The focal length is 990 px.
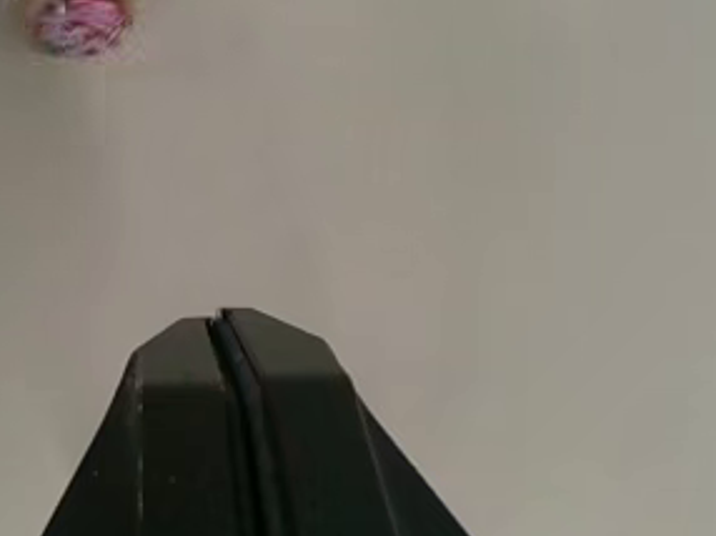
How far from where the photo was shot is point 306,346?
0.083 meters

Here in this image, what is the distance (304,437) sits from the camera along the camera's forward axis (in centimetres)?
7.1

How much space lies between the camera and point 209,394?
0.247 feet

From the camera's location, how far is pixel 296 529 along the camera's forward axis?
0.209 feet

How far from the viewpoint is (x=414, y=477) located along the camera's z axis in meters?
0.072

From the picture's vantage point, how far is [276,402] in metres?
0.073

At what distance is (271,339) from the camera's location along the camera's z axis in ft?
0.274
